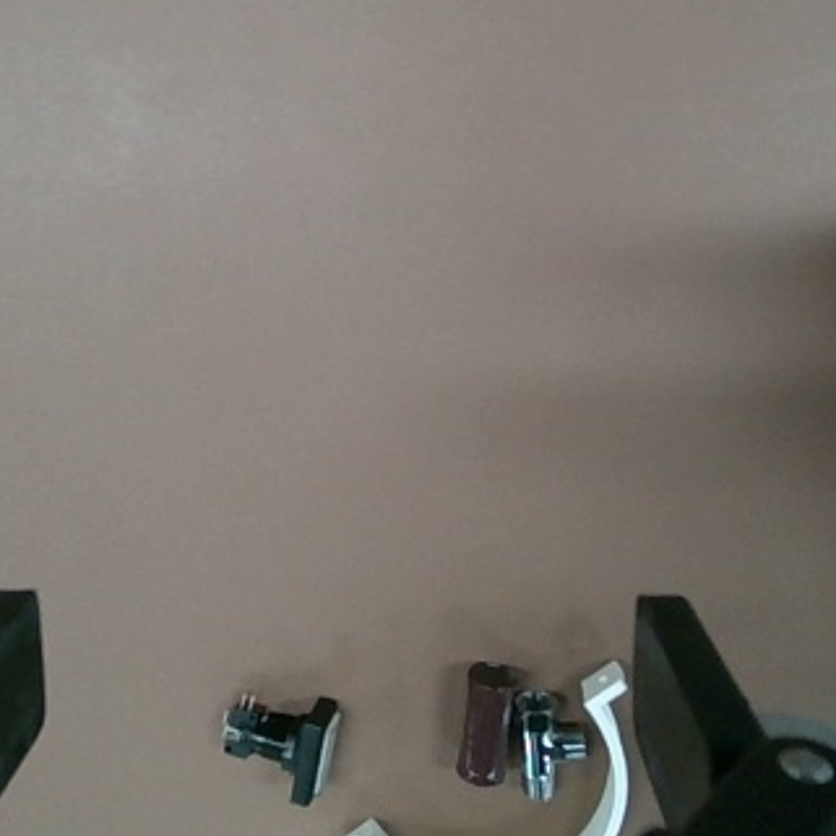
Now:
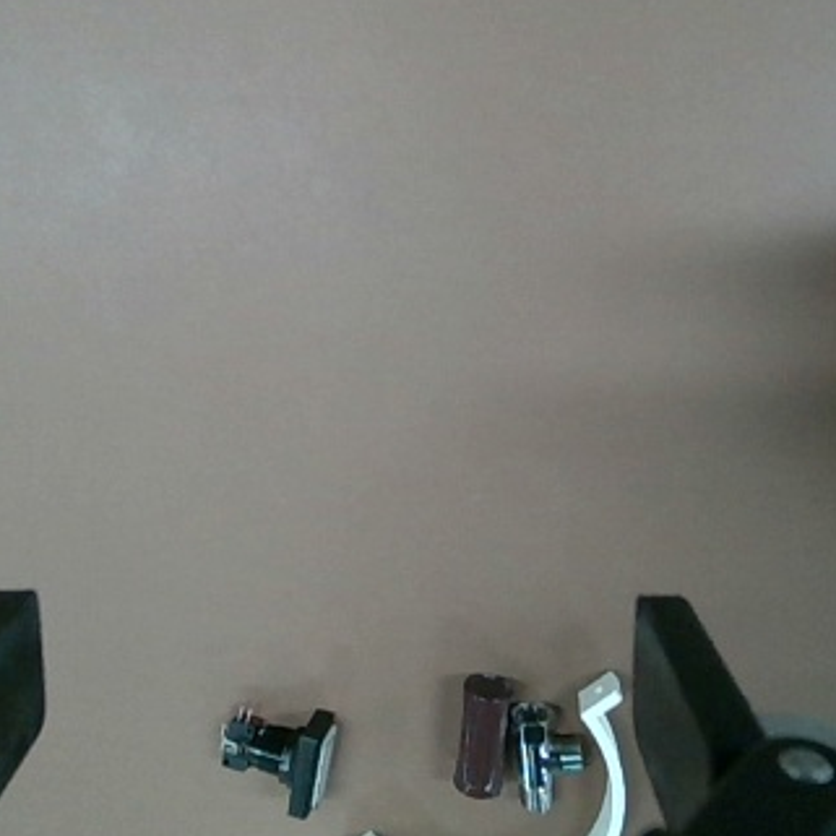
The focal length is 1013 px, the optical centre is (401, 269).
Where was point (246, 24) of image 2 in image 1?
[257, 7]
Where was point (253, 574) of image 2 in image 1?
[257, 561]
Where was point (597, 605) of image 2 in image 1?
[600, 597]
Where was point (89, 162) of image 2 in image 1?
[97, 144]
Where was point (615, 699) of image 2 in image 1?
[619, 688]
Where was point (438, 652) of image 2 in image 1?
[442, 640]
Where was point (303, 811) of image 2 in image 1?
[305, 798]
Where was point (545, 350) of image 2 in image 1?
[554, 340]
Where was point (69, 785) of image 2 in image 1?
[68, 771]
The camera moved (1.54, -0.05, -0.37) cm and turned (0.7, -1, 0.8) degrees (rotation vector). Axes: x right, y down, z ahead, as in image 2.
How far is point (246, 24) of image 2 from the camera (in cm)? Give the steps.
Same point in image 1: (257, 7)
Lens distortion: small
Without the rotation = (257, 7) rotated by (-0.7, 1, -0.8) degrees = (272, 23)
Parallax in x = 272 - 246 = 26 px
Pixels from centre = 272 - 401 = -129 px
Depth = (focal length * move right - pixels from centre * move ahead) / parallax = (1013 * 1.54 - (-129) * (-0.37)) / 26 = (1560.02 - 47.73) / 26 = 1512.29 / 26 = 58.2 cm
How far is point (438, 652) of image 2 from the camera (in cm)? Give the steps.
Same point in image 1: (442, 640)
Lens distortion: small
Without the rotation = (442, 640) rotated by (-0.7, 1, -0.8) degrees = (465, 654)
Parallax in x = 465 - 438 = 27 px
Pixels from centre = 465 - 401 = 64 px
Depth = (focal length * move right - pixels from centre * move ahead) / parallax = (1013 * 1.54 - 64 * (-0.37)) / 27 = (1560.02 - (-23.68)) / 27 = 1583.7 / 27 = 58.7 cm
